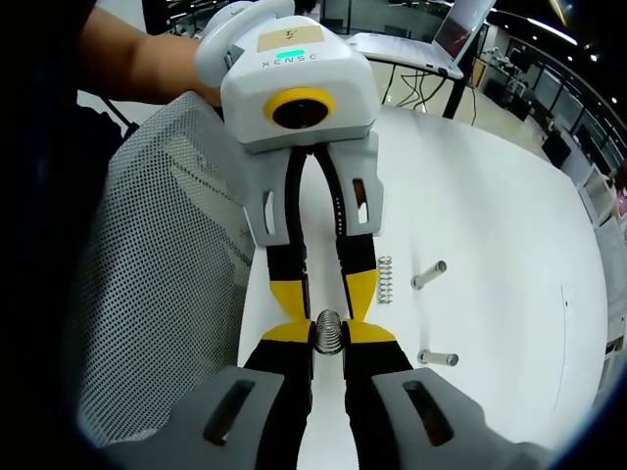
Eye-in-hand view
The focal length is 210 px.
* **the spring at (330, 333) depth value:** 4.2in
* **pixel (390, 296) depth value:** 8.1in
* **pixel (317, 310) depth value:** 8.0in
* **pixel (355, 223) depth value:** 4.8in
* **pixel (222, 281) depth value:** 8.4in
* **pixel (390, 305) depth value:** 8.1in
